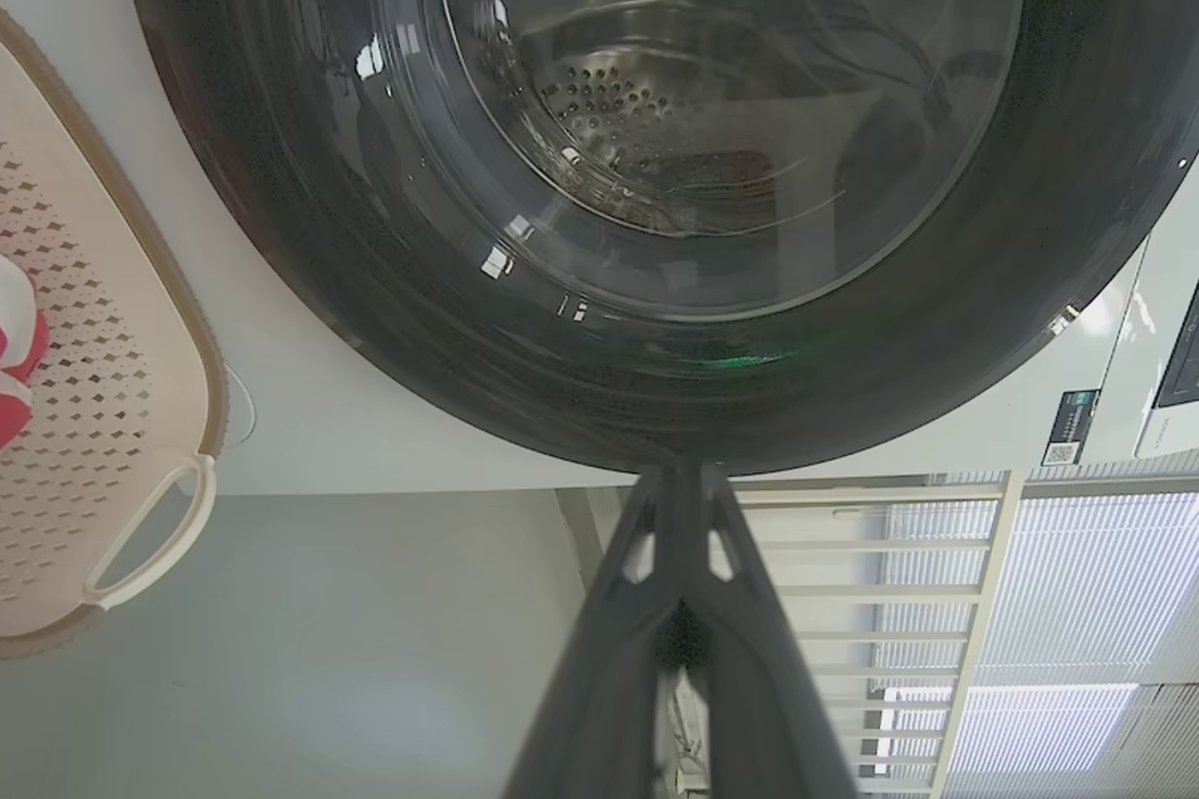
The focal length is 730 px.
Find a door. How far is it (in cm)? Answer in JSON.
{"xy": [680, 367], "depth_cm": 41.1}
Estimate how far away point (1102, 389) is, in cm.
44.8
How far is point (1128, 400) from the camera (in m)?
0.456
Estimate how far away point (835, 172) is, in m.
0.378
